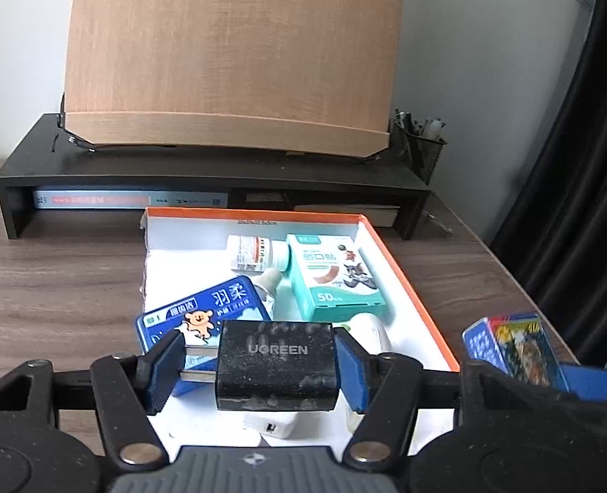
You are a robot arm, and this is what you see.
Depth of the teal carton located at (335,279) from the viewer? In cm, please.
34.6
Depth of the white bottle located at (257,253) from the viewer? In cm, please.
35.6
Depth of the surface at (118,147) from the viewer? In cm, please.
37.3
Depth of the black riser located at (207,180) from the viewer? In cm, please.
36.5
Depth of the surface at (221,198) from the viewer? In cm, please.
44.5
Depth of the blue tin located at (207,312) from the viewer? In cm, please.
25.5
